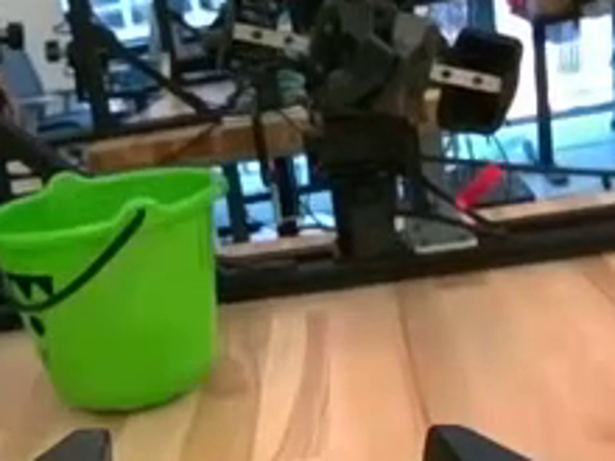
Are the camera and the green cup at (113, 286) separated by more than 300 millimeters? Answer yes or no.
yes
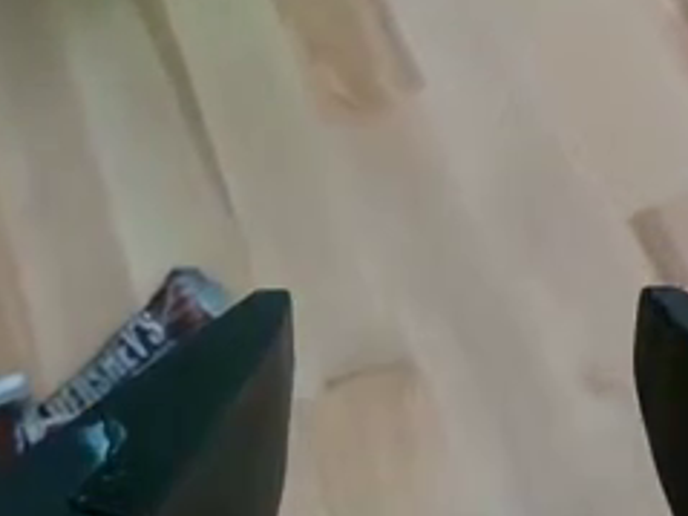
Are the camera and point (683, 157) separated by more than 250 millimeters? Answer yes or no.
yes
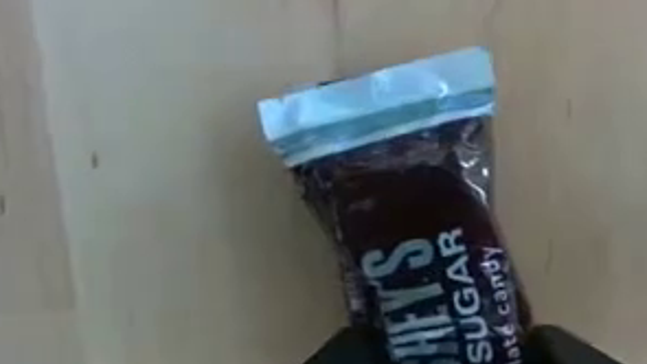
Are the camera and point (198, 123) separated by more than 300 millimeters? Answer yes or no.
no
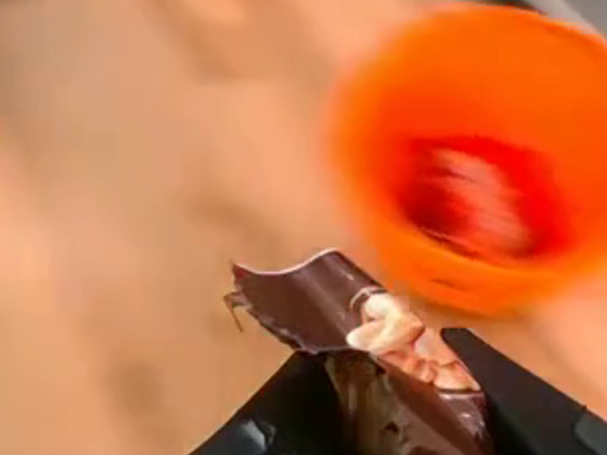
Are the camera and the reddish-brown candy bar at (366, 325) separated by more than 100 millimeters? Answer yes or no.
no
